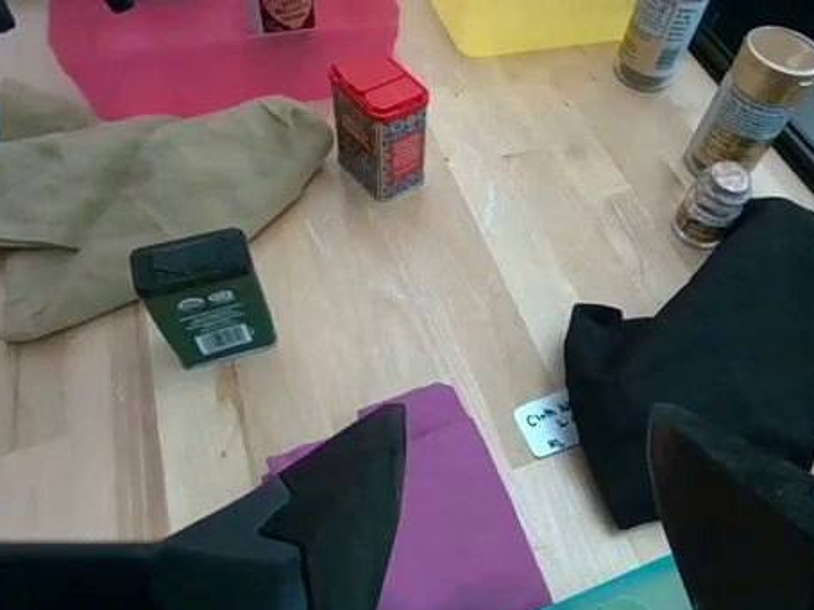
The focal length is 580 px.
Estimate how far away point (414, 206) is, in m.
0.45
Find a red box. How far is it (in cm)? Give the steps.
Location: (380, 92)
Edges: (376, 57), (391, 198)
Span in the image = sqrt((391 - 376)**2 + (198 - 57)**2) = 142 px
True span ~ 9.7 cm
Distance = focal length * true span / span in the image = 580 * 9.7 / 142 = 39.6 cm
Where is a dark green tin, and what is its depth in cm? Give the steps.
Location: (192, 274)
Edges: (150, 311), (259, 284)
Span in the image = sqrt((259 - 150)**2 + (311 - 284)**2) = 112 px
True span ~ 5.6 cm
Distance = focal length * true span / span in the image = 580 * 5.6 / 112 = 29.0 cm
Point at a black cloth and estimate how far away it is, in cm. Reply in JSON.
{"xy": [773, 349], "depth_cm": 36.5}
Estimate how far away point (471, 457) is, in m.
0.32
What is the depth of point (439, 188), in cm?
45.8
